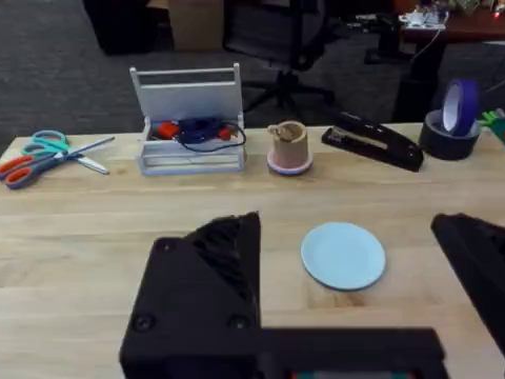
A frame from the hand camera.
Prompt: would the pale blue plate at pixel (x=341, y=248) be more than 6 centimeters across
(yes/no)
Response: yes

